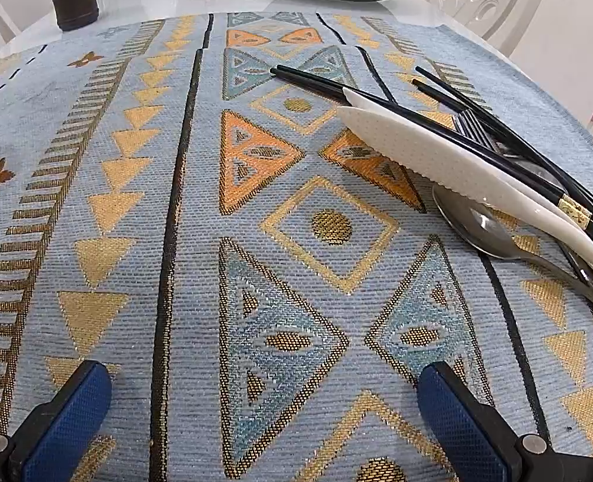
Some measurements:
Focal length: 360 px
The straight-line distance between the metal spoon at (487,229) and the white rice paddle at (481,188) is 2.2 cm.
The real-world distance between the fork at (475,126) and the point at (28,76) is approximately 42.1 cm.
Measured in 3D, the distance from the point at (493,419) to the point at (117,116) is 24.6 cm.
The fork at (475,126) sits 20.9 cm from the camera.
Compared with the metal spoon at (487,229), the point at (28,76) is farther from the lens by 13.2 cm.
